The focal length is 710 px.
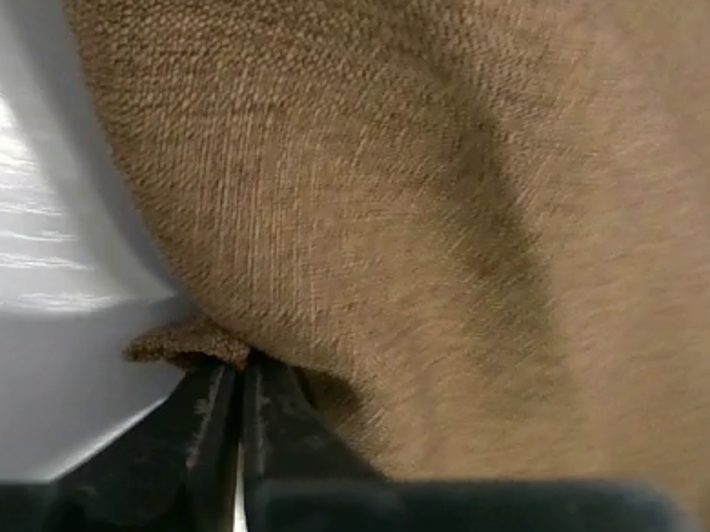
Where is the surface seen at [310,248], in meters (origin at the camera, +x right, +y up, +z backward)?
(-0.008, 0.003, -0.128)

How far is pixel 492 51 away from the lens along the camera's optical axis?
135 millimetres

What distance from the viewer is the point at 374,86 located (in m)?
0.13

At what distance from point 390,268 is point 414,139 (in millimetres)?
26

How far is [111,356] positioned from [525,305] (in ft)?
0.32

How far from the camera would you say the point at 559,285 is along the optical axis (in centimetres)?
17.6

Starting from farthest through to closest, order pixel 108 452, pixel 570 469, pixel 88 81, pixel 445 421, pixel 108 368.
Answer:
1. pixel 570 469
2. pixel 445 421
3. pixel 108 368
4. pixel 88 81
5. pixel 108 452

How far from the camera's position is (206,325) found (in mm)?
132

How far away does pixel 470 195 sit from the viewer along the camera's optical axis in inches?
5.99

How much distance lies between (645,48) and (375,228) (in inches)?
4.96

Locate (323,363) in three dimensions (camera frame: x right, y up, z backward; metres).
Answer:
(-0.006, -0.018, -0.131)

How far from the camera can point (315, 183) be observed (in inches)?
5.07

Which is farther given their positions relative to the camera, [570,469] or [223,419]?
[570,469]

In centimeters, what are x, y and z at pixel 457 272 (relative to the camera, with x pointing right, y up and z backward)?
(2.2, -0.1, -16.1)

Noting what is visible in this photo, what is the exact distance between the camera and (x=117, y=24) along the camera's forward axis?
4.06 inches

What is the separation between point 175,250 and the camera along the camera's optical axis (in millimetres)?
118

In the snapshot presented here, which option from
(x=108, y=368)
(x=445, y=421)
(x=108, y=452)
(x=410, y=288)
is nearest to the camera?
(x=108, y=452)

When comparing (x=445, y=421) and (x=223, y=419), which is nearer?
(x=223, y=419)

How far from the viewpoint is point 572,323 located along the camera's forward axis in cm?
18.7

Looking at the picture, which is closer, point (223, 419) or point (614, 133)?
point (223, 419)

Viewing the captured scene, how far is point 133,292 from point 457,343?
3.03 inches

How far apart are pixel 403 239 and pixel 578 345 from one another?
7.2 centimetres
